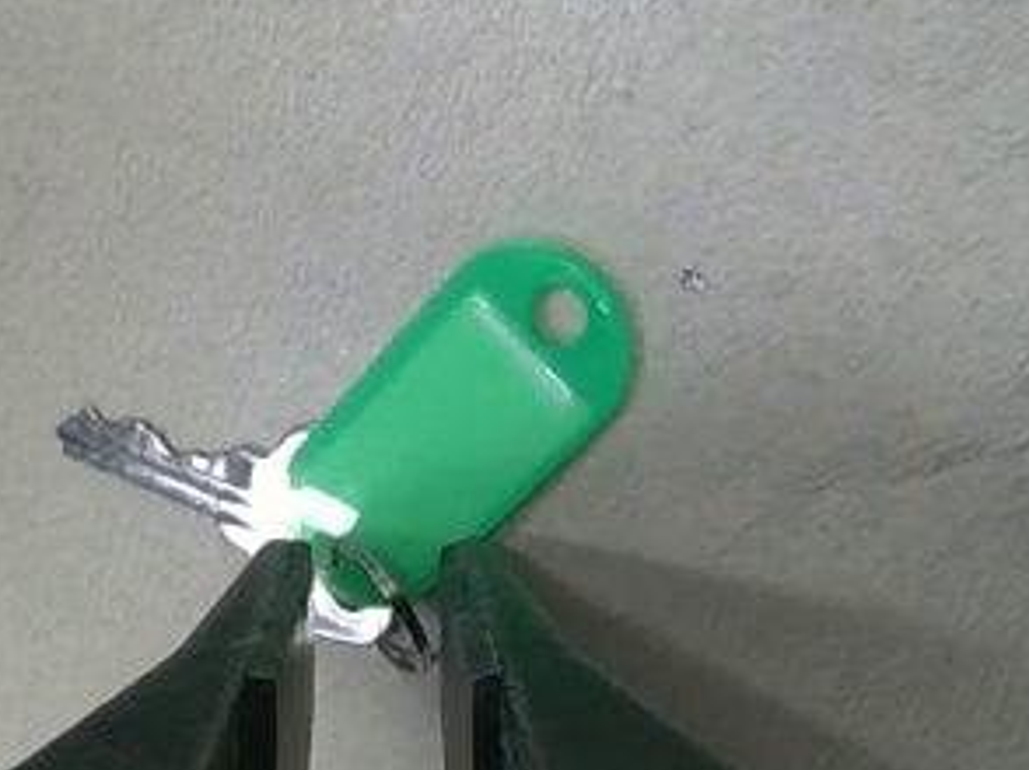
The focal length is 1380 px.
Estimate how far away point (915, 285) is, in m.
0.12
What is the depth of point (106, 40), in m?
0.17
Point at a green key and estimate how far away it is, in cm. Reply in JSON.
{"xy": [516, 362], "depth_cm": 14.2}
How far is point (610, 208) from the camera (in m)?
0.14
